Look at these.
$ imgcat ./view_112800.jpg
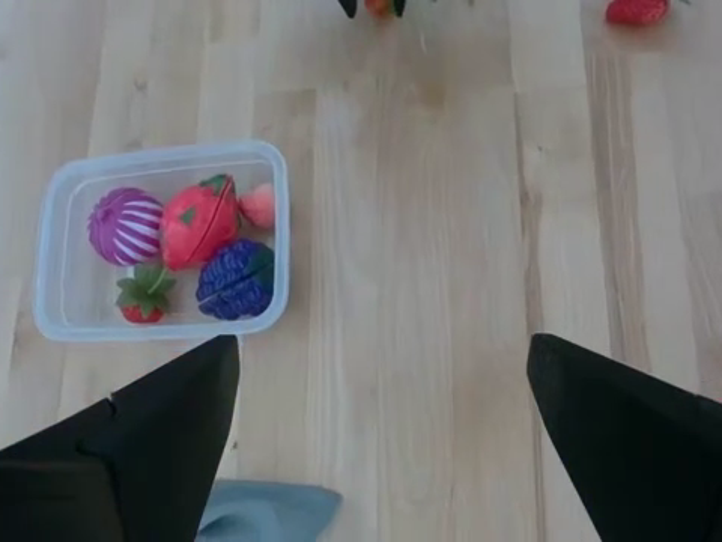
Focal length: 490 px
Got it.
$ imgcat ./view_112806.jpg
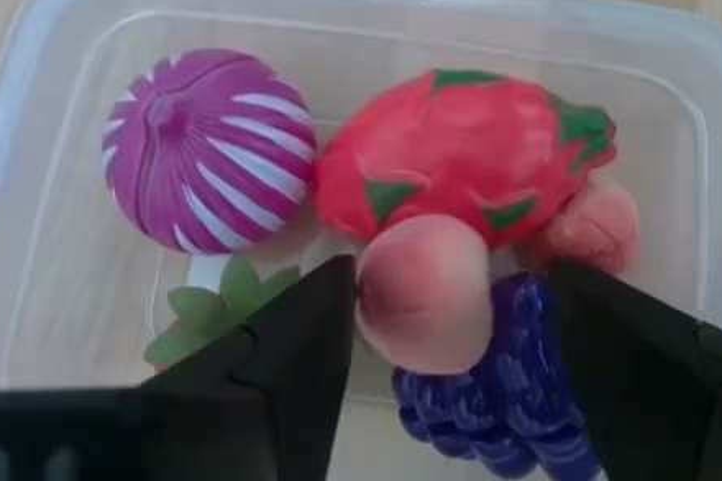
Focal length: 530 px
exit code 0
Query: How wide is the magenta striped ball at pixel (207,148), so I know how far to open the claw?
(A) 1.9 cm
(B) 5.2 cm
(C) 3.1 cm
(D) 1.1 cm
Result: B
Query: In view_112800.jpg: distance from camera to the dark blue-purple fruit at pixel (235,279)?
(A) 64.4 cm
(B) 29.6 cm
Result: B
